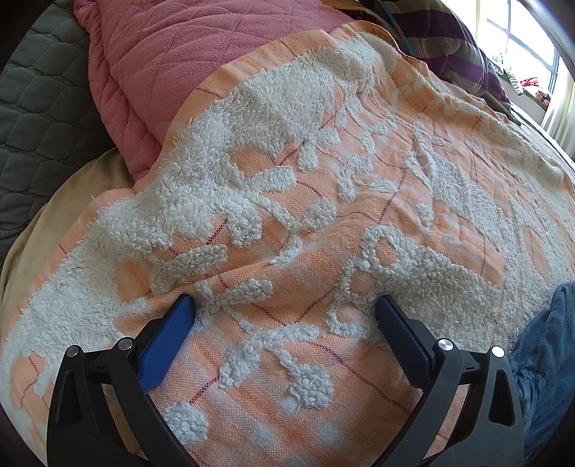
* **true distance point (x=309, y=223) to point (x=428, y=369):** 4 inches
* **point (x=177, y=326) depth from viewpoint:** 3 inches
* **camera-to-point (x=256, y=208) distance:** 5 inches
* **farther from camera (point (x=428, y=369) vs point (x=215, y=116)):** point (x=215, y=116)
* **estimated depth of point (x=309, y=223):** 5 inches
